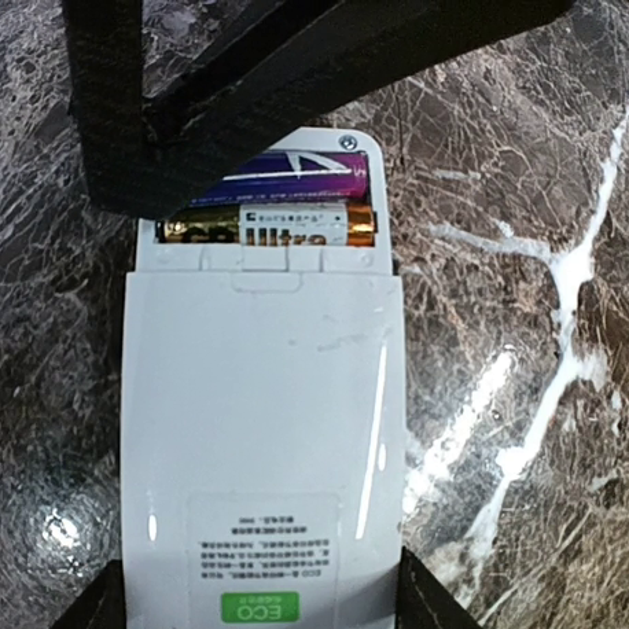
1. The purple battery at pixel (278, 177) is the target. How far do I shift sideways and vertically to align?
0.3 centimetres to the right and 7.8 centimetres up, then it's aligned.
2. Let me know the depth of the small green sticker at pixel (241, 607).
The small green sticker at pixel (241, 607) sits about 7.9 centimetres away.
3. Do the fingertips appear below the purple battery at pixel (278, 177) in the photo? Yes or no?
Yes.
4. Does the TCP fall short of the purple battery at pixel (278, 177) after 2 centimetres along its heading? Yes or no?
yes
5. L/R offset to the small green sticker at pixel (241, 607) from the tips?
From here, 0.4 centimetres to the left.
